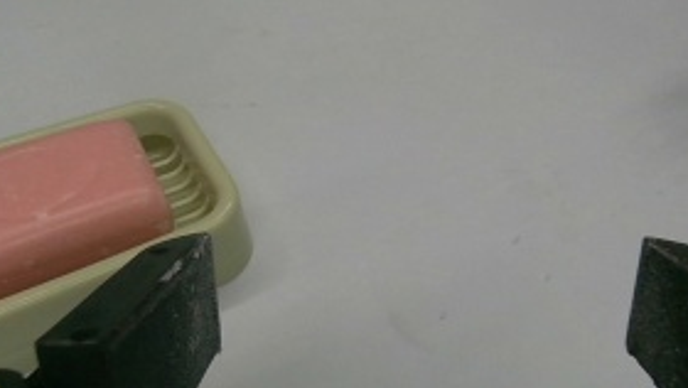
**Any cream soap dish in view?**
Yes

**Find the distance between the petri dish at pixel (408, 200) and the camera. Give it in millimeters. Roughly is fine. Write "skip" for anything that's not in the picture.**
skip

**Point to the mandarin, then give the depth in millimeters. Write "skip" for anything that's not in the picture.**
skip

